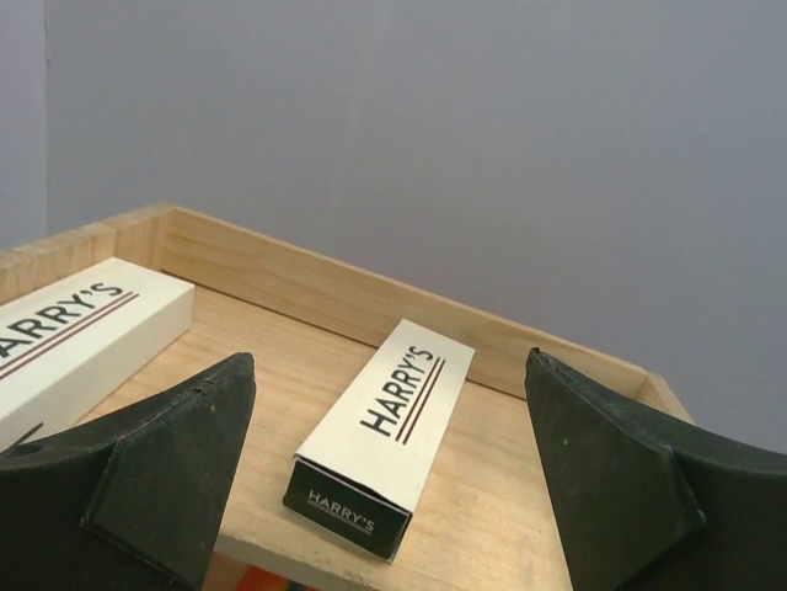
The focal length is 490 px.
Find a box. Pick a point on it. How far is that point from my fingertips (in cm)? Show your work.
Where the fingertips would meet: pixel (389, 363), depth ≈ 14.9 cm
Box: pixel (362, 468), depth ≈ 21.0 cm
Forward = object depth − fingertip depth = 21.0 − 14.9 = 6.1 cm
Right of the fingertips ≈ -1.2 cm
Down from the fingertips ≈ 5.4 cm
Distance = √(forward² + right² + down²) = √(6.1² + (-1.2)² + 5.4²) = 8.2 cm
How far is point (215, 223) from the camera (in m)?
0.355
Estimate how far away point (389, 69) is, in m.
0.486
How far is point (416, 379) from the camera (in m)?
0.284
